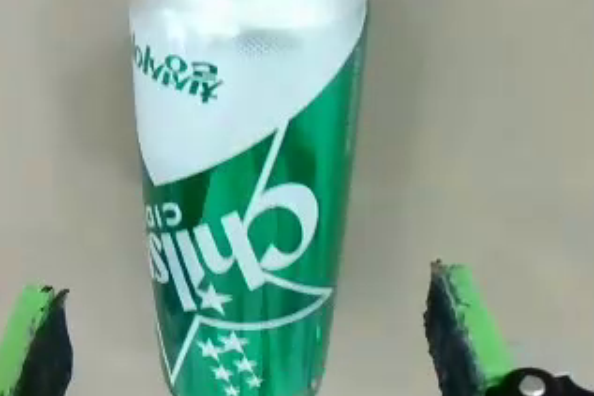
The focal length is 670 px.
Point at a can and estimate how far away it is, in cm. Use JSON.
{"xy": [248, 17], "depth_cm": 12.8}
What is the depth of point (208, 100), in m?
0.14
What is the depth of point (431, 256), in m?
0.22
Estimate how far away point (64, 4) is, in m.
0.18
